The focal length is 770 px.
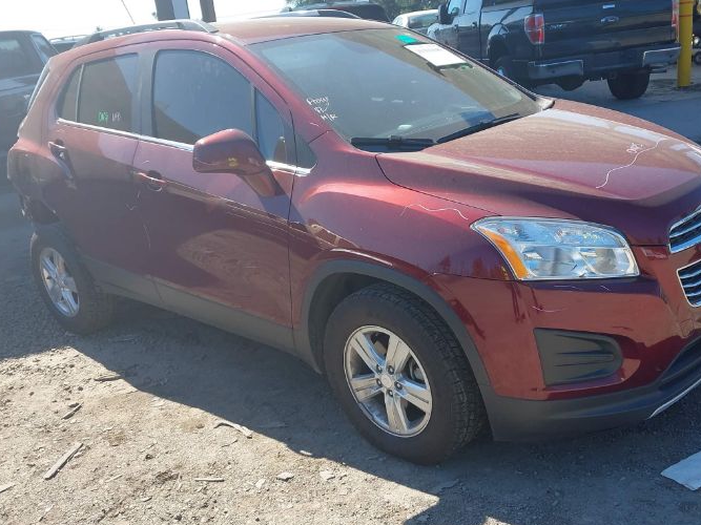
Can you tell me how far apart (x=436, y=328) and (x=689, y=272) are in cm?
96

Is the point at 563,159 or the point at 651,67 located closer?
the point at 563,159

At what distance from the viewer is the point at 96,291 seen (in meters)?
4.94

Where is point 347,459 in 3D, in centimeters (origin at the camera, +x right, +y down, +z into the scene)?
(-1, 85, 336)

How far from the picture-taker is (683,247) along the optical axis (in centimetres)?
280

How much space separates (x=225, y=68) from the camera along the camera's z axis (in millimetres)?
3724

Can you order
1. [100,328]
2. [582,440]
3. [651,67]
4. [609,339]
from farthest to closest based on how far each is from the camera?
[651,67], [100,328], [582,440], [609,339]

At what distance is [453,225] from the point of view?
280cm

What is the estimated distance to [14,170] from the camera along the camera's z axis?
529cm

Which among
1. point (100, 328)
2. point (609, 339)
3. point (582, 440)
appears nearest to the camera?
point (609, 339)

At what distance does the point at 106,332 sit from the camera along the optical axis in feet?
17.2

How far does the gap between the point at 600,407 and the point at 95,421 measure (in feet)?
8.44

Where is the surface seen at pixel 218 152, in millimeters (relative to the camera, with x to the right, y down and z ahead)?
(-563, -468, 3315)

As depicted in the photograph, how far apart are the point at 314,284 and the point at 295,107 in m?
0.79

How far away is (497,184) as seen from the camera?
2.87 m

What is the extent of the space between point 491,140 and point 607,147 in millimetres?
494

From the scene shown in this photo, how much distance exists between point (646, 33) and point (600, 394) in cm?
833

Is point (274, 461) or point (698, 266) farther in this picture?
point (274, 461)

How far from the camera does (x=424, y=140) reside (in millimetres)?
3337

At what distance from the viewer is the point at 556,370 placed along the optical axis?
2730 mm

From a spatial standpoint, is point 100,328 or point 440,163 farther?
point 100,328

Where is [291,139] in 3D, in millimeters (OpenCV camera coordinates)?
(-257, -540, 3390)

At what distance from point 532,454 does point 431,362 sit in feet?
2.27
